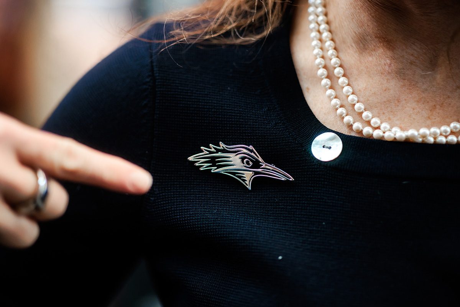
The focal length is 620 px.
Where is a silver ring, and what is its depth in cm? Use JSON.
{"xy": [41, 190], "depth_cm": 29.9}
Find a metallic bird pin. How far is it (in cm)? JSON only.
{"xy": [237, 163], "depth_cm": 38.3}
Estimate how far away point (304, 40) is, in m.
0.432
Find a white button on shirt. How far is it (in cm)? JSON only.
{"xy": [326, 146], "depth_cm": 37.6}
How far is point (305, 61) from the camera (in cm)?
42.3
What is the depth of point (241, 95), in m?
0.400
